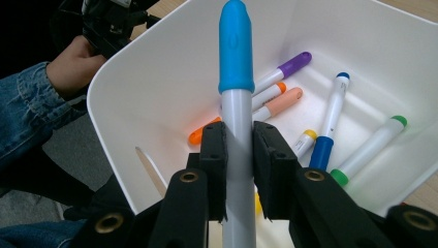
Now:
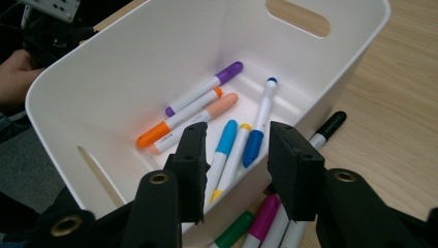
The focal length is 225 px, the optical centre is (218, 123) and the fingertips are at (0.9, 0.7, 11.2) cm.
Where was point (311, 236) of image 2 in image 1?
out of view
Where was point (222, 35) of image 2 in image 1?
[292, 21]
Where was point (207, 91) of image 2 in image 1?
[268, 85]
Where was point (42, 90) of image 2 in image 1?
[103, 84]
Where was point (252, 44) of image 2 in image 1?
[326, 32]
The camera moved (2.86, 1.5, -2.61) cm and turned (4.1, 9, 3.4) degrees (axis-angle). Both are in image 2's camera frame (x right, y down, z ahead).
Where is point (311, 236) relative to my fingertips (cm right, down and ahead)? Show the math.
Same point in image 1: out of view, so can't triangulate
Depth: about 22.7 cm
Right of the camera = (x - centre x) * depth / focal length = (311 - 218) * 22.7 / 225 = 9.4 cm
Down from the camera = (y - centre y) * depth / focal length = (236 - 123) * 22.7 / 225 = 11.4 cm
From the fingertips = (right, down, depth) - fingertips = (9.4, 11.4, 22.7) - (0.9, 0.7, 11.2) = (8.5, 10.7, 11.5) cm
Between the fingers? no
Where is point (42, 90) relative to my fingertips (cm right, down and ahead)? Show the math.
Same point in image 1: (103, 84)
Lens distortion: small
Corrected for the turn = (103, 84) rotated by (-4.1, -9, -3.4) degrees = (54, 106)
Disparity in y = 106 - 90 = 16 px
Pixels from centre = 106 - 123 = -17 px
Depth = (focal length * move down - pixels from centre * move ahead) / disparity = (225 * 1.5 - (-17) * (-2.61)) / 16 = (337.5 - 44.37) / 16 = 293.13 / 16 = 18.3 cm
Right of the camera = (x - centre x) * depth / focal length = (42 - 218) * 18.3 / 225 = -14.3 cm
Down from the camera = (y - centre y) * depth / focal length = (90 - 123) * 18.3 / 225 = -2.7 cm
From the fingertips = (right, down, depth) - fingertips = (-14.3, -2.7, 18.3) - (0.9, 0.7, 11.2) = (-15.2, -3.4, 7.1) cm
Between the fingers? no
